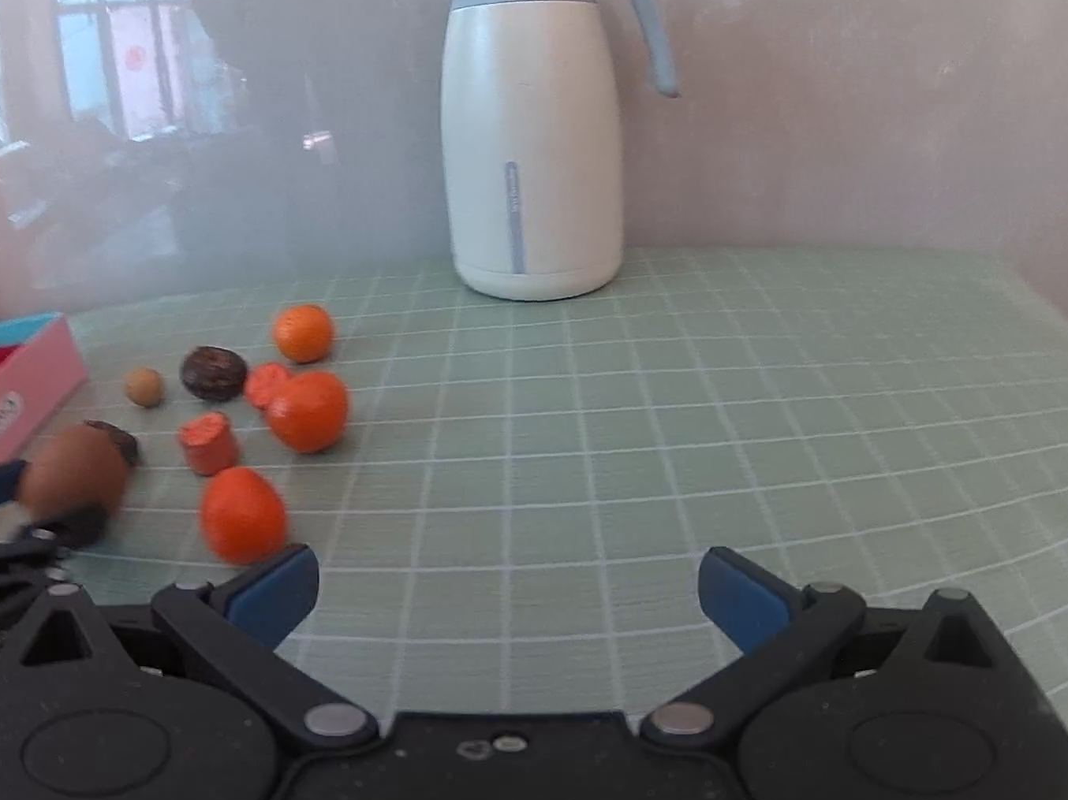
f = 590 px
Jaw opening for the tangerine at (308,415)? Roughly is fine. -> 43 millimeters
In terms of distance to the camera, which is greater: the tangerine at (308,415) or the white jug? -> the white jug
